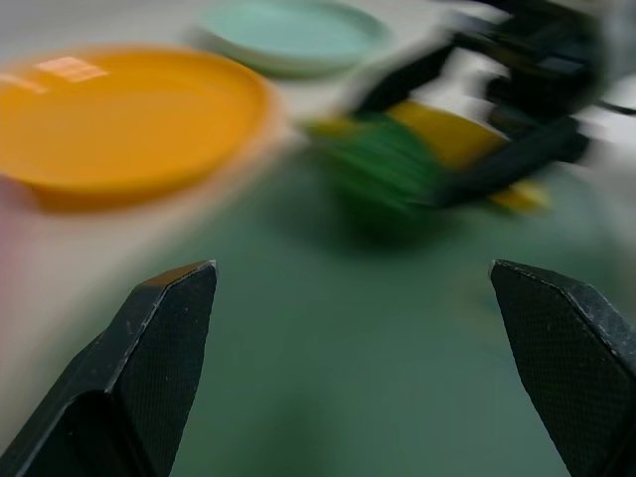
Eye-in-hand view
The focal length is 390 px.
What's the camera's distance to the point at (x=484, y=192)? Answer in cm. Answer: Approximately 16.9 centimeters.
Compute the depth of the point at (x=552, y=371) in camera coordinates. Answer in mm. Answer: It's roughly 76 millimeters from the lens.
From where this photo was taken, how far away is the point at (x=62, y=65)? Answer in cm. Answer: About 30.8 centimeters.
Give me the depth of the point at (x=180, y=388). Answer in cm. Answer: 7.5 centimeters from the camera.
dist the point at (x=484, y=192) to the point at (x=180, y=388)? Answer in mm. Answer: 145 millimeters or so.
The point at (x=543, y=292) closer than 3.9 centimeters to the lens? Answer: No
